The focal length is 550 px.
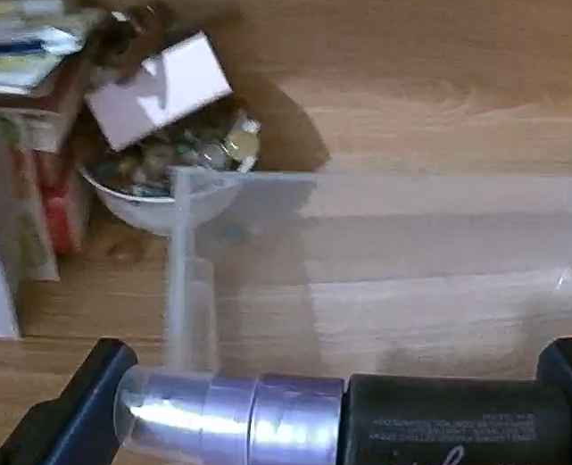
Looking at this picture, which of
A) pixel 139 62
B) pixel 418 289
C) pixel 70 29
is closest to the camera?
pixel 70 29

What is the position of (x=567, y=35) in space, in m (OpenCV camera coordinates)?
(0.210, -0.147, 0.353)

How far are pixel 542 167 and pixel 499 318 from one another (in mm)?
192

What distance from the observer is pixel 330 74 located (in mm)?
360

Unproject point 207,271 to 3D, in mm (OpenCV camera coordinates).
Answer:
(-42, 21, 289)

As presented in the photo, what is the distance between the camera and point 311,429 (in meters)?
0.10

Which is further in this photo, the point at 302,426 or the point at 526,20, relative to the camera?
the point at 526,20

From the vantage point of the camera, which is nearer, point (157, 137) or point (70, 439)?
point (70, 439)

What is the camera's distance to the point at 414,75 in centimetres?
36.7

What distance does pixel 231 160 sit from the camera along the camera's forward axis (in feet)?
1.01

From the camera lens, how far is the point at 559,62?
36.9 centimetres

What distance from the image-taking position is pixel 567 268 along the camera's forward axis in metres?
0.33

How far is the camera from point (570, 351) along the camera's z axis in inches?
3.95

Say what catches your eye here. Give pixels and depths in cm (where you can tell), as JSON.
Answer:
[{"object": "spray bottle", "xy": [344, 438], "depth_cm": 9.4}, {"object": "clear bin", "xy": [384, 244]}]

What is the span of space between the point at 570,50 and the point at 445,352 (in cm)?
25.4

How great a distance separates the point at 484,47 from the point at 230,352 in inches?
10.59

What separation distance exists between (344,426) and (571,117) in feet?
1.32

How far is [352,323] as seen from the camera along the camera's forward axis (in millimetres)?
295
